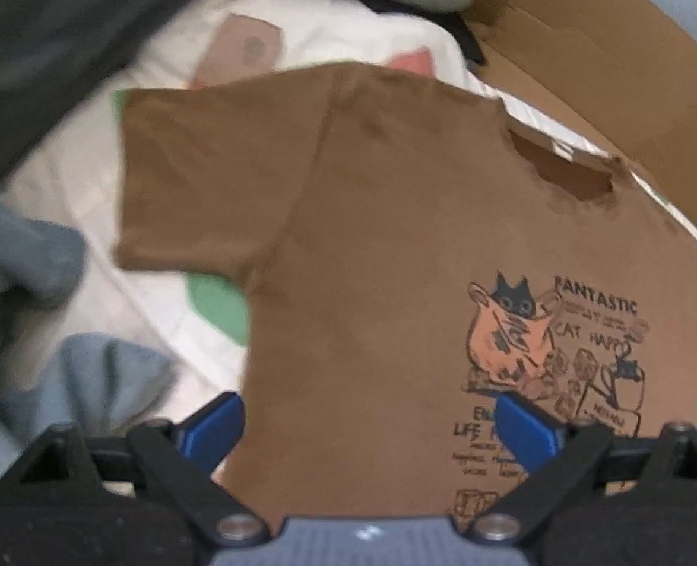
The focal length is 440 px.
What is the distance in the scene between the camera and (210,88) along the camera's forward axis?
1.163 feet

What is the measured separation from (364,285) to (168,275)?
14.4 centimetres

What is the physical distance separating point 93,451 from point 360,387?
0.731 feet

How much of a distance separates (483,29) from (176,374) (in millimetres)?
629

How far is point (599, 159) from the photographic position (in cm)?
45.0

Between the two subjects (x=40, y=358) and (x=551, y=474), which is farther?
(x=40, y=358)

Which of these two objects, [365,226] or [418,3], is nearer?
[365,226]

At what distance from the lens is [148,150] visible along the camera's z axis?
32.6cm

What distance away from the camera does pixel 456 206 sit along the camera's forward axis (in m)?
0.371

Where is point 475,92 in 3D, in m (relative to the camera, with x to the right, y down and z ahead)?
(0.145, -0.221, 0.455)

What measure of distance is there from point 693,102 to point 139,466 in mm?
701

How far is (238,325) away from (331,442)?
10.1cm

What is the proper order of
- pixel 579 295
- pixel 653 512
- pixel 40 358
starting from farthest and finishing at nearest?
pixel 579 295, pixel 40 358, pixel 653 512

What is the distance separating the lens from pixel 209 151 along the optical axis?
1.092 ft

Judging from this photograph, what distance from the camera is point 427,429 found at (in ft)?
0.945

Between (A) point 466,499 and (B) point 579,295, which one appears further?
(B) point 579,295

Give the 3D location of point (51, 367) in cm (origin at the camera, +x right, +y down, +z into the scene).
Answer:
(-18.1, 5.0, 21.7)

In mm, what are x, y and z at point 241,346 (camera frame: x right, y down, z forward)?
(-73, 43, 288)

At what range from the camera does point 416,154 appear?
375 mm

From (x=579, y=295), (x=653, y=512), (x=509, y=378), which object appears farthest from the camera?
(x=579, y=295)

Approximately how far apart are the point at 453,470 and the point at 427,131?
11.59 inches

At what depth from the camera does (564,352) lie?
0.336 metres

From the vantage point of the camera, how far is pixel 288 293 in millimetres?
305
